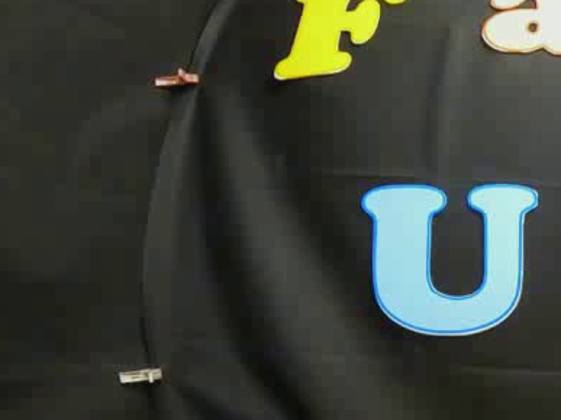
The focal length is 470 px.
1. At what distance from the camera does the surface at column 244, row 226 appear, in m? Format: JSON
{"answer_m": 1.028}
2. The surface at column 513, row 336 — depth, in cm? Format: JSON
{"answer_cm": 74.2}
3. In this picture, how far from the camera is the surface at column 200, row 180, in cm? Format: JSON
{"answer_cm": 112.1}
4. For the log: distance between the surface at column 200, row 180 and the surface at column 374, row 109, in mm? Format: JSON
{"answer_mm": 442}
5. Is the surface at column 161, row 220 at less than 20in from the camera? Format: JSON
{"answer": false}
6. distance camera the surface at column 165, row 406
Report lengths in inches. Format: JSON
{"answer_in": 39.3}
